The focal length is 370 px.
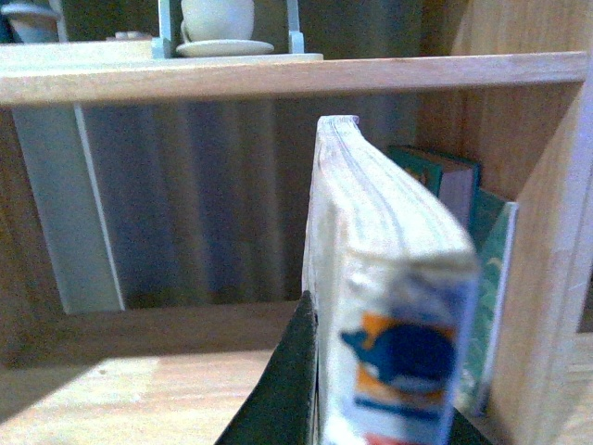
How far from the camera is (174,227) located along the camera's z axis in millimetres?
667

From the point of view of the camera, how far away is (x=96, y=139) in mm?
608

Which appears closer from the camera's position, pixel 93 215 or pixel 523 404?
pixel 523 404

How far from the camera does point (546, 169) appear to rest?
0.273 m

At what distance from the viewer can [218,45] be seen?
25.3 centimetres

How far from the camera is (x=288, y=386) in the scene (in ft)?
0.215

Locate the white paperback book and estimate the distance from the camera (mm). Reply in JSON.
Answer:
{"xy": [389, 279], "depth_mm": 63}

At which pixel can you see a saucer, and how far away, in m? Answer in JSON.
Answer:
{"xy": [225, 48], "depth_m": 0.254}

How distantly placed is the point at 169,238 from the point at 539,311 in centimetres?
57.3

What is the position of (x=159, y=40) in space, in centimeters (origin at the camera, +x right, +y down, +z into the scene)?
(-9.6, -13.1, 25.7)

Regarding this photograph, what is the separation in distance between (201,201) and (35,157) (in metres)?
0.270

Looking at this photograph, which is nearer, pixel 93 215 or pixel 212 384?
pixel 212 384

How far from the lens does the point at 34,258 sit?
537 mm

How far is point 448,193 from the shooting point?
0.367 m

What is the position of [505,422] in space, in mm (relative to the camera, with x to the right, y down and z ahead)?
(197, 183, 345)

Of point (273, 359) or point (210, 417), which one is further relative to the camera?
point (210, 417)

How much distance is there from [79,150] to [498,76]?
619mm

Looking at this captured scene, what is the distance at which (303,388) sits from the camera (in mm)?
65

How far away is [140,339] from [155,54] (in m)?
0.428
